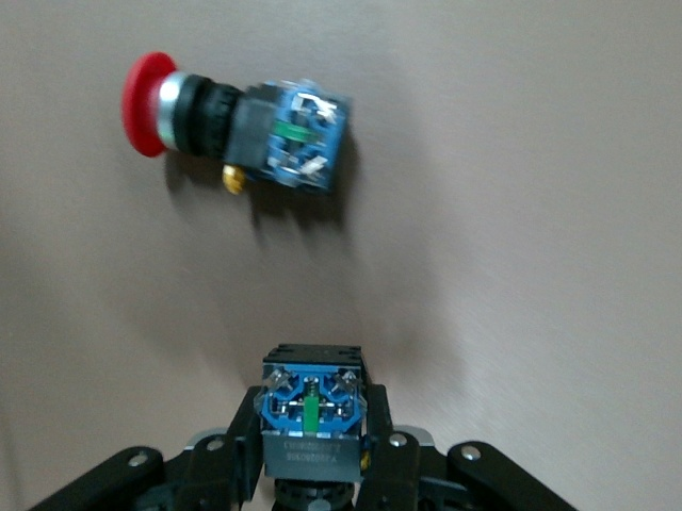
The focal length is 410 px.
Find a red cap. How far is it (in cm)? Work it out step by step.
Pixel: (145, 77)
Edges: (138, 152), (153, 53)
Size in pixels = sqrt((153 - 138)^2 + (152 - 53)^2) = 100 px
Real size ≈ 3.4 cm
Depth = focal length * real size / size in pixels = 410 * 3.4 / 100 = 13.9 cm
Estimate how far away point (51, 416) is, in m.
0.174
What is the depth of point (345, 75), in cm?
16.7
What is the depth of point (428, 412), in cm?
16.4
